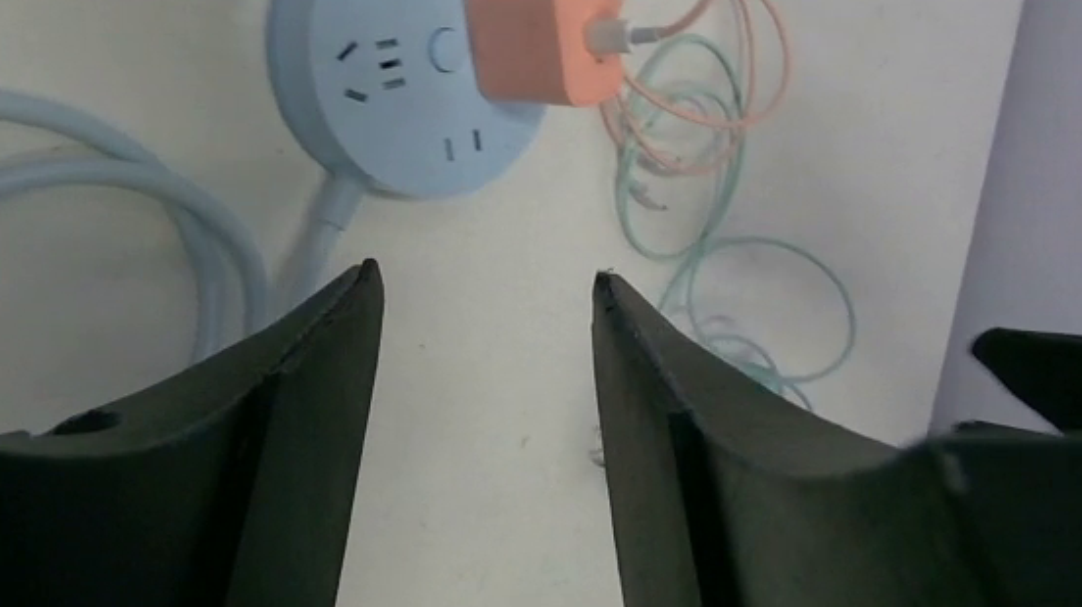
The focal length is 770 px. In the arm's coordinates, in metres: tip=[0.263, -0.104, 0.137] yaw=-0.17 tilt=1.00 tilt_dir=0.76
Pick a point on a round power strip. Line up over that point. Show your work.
Round power strip: at (373, 77)
Where the gripper would land: (227, 207)
Error right in the image ~ 0.036 m
Error up in the image ~ 0.041 m
Image right, in the arm's axes = (cos(yaw), sin(yaw)) = (cos(-0.17), sin(-0.17)) = (0.986, -0.169)
Image up, in the arm's axes = (-sin(yaw), cos(yaw)) = (0.169, 0.986)
Move = error right * image right + error up * image up = 0.036 * (0.986, -0.169) + 0.041 * (0.169, 0.986) = (0.042, 0.034) m
Target = tip + move = (0.263, -0.104) + (0.042, 0.034) = (0.305, -0.070) m
Length of the move = sqrt(0.042**2 + 0.034**2) = 0.054 m
Lined up to begin with (within 0.02 m)? 0.054 >= 0.02, so no
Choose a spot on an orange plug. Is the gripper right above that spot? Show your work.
Orange plug: at (530, 22)
Where the gripper would land: (227, 207)
Error right in the image ~ 0.071 m
Error up in the image ~ 0.058 m
Image right, in the arm's axes = (cos(yaw), sin(yaw)) = (cos(-0.17), sin(-0.17)) = (0.986, -0.169)
Image up, in the arm's axes = (-sin(yaw), cos(yaw)) = (0.169, 0.986)
Move = error right * image right + error up * image up = 0.071 * (0.986, -0.169) + 0.058 * (0.169, 0.986) = (0.080, 0.045) m
Target = tip + move = (0.263, -0.104) + (0.080, 0.045) = (0.343, -0.059) m
Length of the move = sqrt(0.080**2 + 0.045**2) = 0.092 m
Lined up (within 0.02 m)? 0.092 >= 0.02, so no
